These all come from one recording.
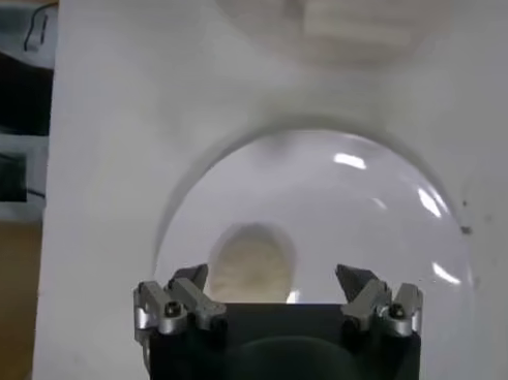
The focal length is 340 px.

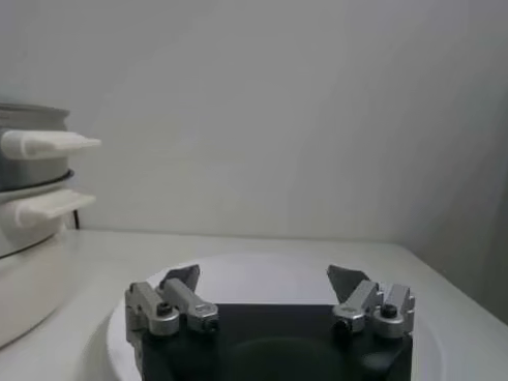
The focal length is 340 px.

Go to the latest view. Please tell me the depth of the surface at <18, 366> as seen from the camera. roughly 289 millimetres
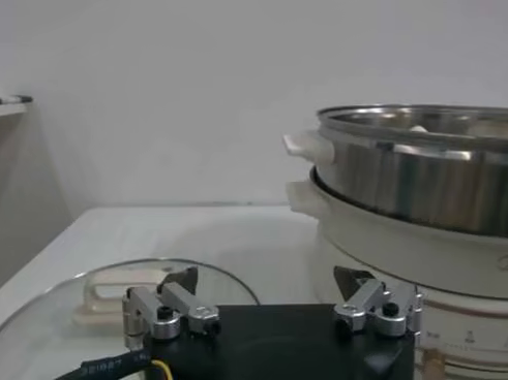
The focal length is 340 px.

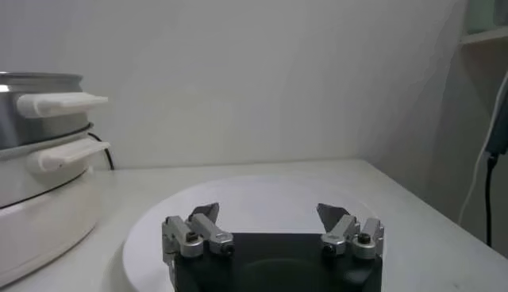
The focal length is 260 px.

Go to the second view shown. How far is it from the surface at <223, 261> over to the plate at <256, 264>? roughly 45 millimetres
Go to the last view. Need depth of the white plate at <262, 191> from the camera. roughly 457 millimetres
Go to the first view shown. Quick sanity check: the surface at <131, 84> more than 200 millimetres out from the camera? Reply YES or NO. YES
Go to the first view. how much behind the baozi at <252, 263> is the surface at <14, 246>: roughly 613 millimetres
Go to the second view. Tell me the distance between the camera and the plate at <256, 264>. roughly 473 millimetres
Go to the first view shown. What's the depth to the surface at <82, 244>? roughly 332 millimetres
